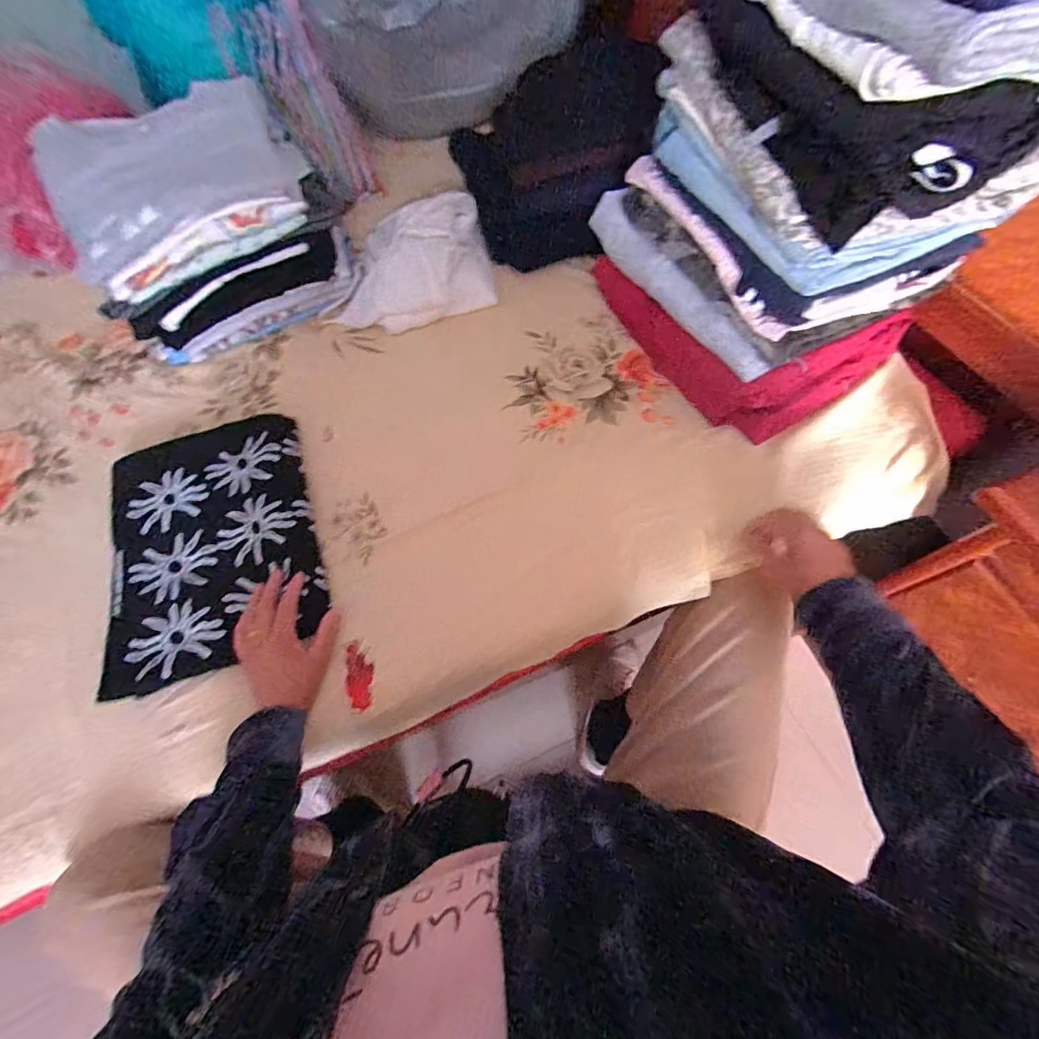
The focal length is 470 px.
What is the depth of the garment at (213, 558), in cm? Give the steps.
Edge pixels: (218, 426), (216, 672)
True size ≈ 30.0 cm
Size in the image = sqrt((218 - 216)^2 + (672 - 426)^2) = 246 px
Depth = focal length * true size / size in the image = 470 * 30.0 / 246 = 57.3 cm
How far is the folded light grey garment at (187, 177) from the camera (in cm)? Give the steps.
Edge pixels: (76, 267), (307, 163)
True size ≈ 34.0 cm
Size in the image = sqrt((307 - 76)^2 + (267 - 163)^2) = 253 px
Depth = focal length * true size / size in the image = 470 * 34.0 / 253 = 63.2 cm
